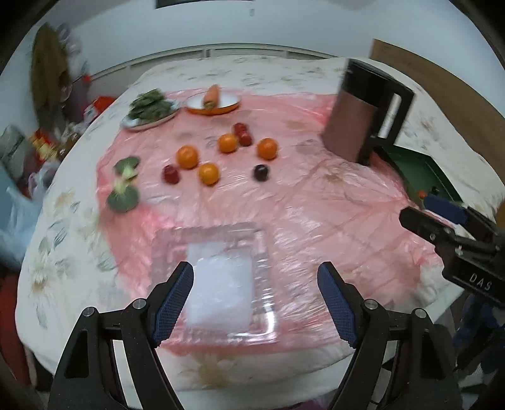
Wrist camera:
The green tray or the smaller orange at (207, 171), which one's closer?
The smaller orange.
Would you say the smaller orange at (207, 171) is wider than 50 millimetres? Reply YES or NO.
NO.
Find the distance between the pink plastic sheet at (321, 207) and the smaller orange at (207, 171).
196 millimetres.
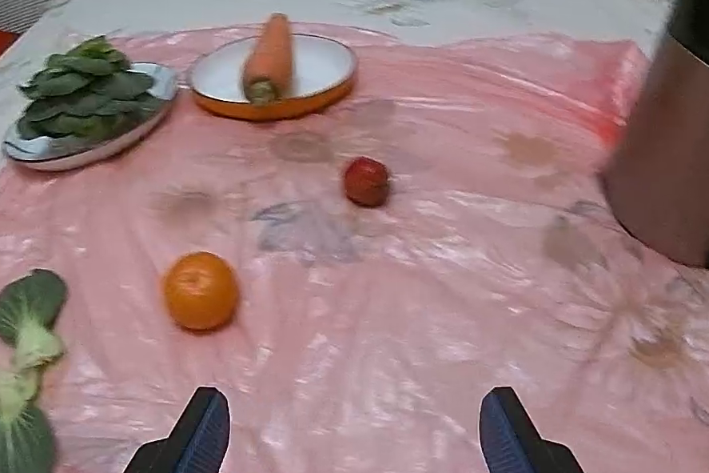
Would you say the orange at (198, 287) is wider than 25 millimetres? Reply YES or NO.
YES.
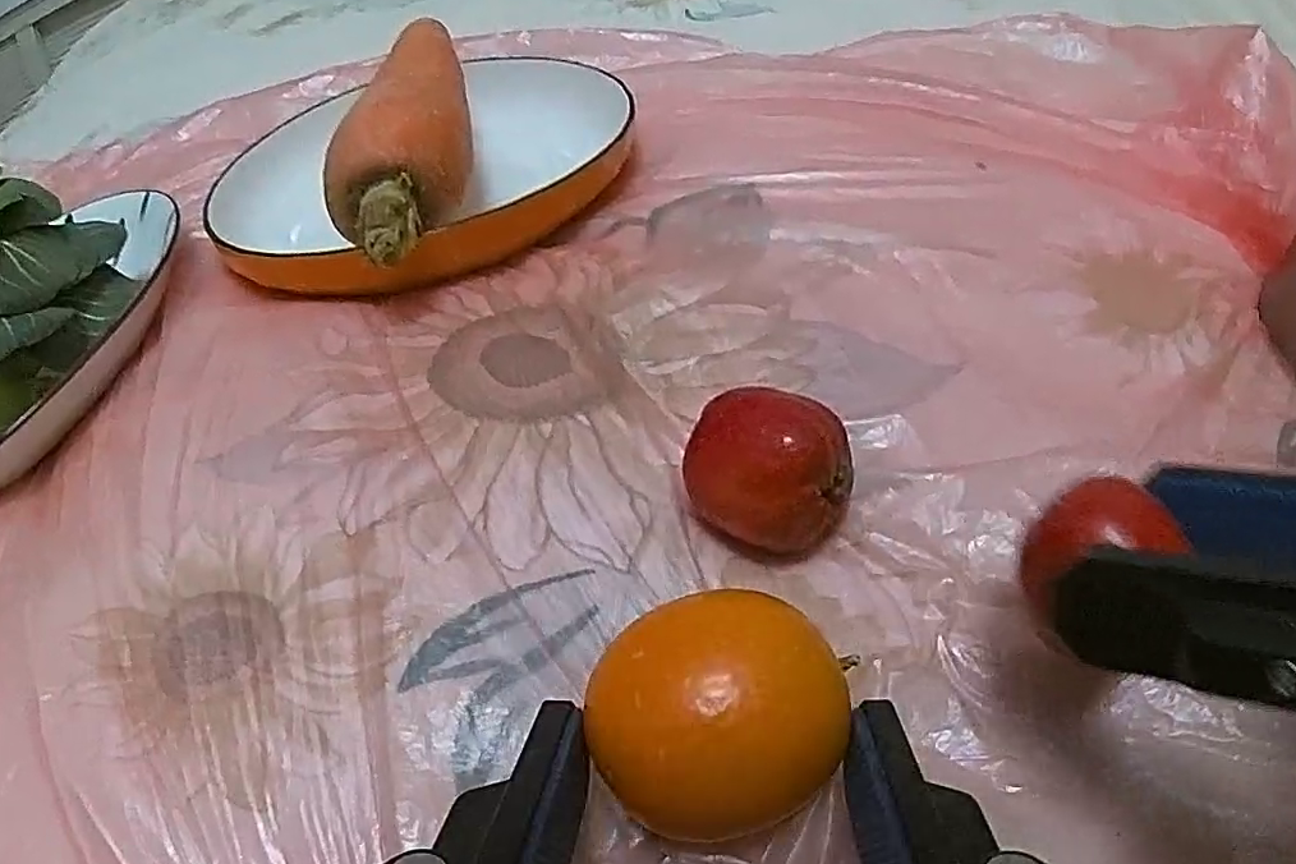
Would you say the red fruit at (766, 458) is wider than 20 millimetres? Reply YES or NO.
YES.
